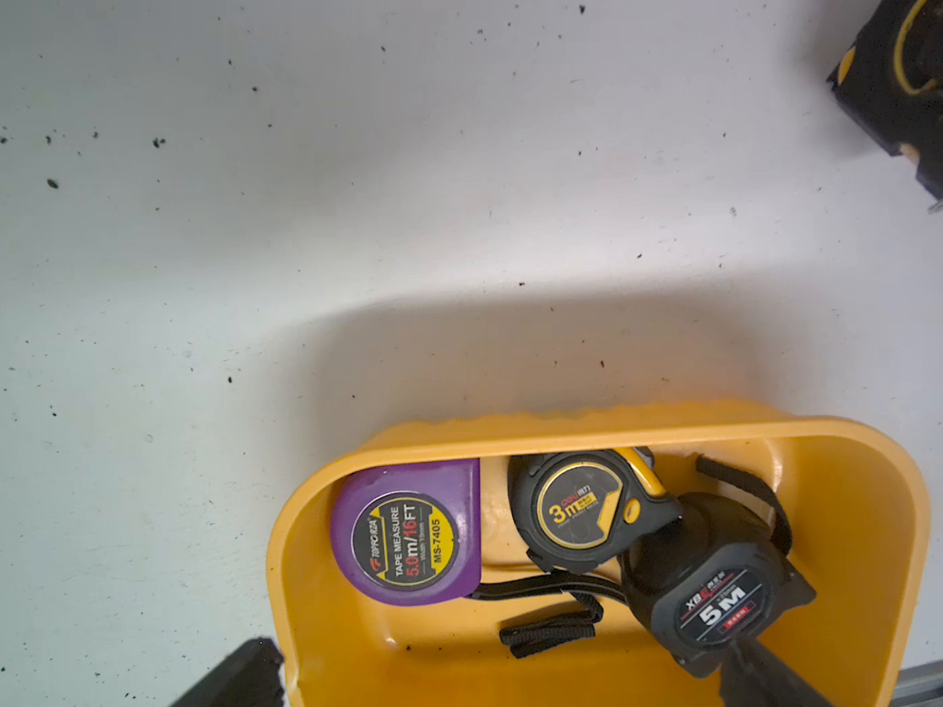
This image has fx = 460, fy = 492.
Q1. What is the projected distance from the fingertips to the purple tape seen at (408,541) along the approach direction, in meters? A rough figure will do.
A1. 0.09 meters

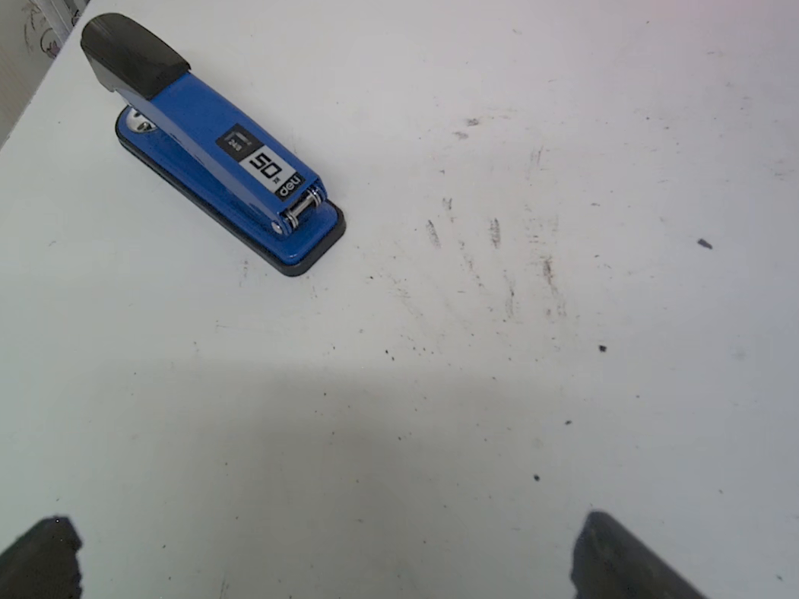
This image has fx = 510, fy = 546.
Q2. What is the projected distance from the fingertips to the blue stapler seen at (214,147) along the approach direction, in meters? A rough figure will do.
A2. 0.14 meters

